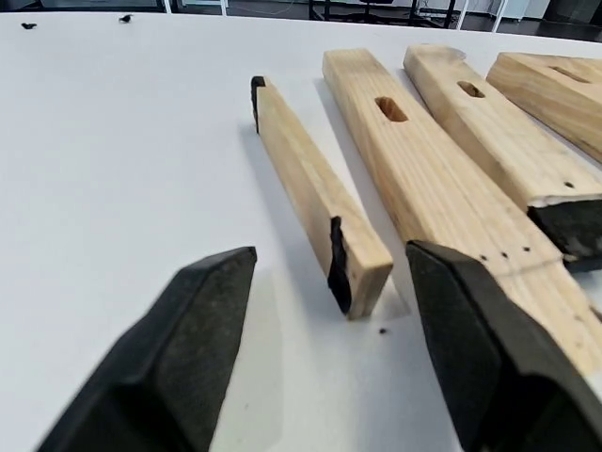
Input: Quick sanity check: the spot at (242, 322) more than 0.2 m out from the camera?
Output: nope
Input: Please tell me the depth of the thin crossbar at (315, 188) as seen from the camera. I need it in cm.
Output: 11.4 cm
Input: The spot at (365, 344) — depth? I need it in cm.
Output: 10.0 cm
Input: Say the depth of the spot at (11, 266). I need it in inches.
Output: 4.4 in
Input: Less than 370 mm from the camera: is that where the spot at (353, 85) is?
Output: yep
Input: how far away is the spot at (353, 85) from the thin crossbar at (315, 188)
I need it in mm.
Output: 128 mm
